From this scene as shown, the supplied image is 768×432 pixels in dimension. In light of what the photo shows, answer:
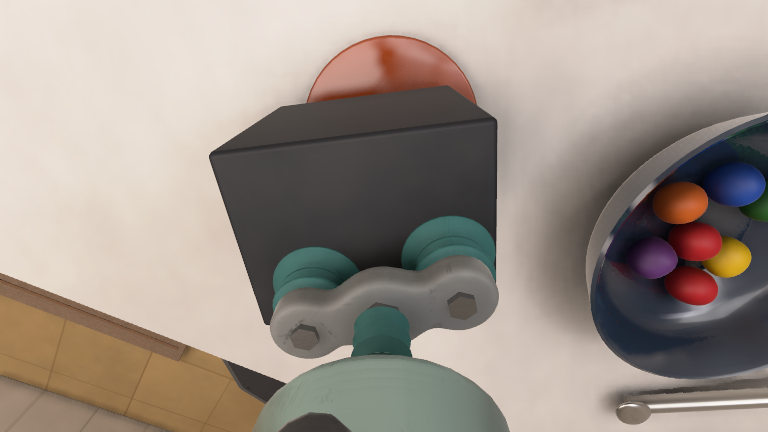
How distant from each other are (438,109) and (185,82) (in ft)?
0.494

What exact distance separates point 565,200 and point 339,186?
0.570 feet

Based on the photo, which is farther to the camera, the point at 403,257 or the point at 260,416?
the point at 403,257

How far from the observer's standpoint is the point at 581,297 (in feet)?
0.882

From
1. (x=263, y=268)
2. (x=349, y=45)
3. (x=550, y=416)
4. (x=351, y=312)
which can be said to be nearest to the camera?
(x=351, y=312)

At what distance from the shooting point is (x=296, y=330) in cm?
11.0

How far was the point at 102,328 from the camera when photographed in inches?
50.17

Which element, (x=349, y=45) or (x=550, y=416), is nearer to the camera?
(x=349, y=45)

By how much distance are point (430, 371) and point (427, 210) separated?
6.6cm

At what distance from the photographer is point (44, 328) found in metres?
1.307

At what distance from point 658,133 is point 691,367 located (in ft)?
0.494

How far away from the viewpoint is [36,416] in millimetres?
1364

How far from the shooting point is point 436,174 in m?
0.117

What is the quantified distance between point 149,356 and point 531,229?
156.4 centimetres

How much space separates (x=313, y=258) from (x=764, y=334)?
295 millimetres

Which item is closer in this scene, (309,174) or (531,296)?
(309,174)

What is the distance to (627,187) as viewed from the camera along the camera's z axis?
197mm

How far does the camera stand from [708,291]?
0.228 m

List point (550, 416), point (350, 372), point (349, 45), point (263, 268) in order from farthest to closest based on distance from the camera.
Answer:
point (550, 416) → point (349, 45) → point (263, 268) → point (350, 372)

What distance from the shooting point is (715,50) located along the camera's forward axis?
7.76 inches

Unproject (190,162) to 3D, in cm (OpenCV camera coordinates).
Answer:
(-11.6, -3.2, 22.3)

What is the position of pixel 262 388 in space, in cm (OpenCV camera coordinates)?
(-35.3, 50.1, 107.8)

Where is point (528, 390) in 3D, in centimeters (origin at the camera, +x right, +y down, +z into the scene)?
(12.1, 14.6, 31.1)
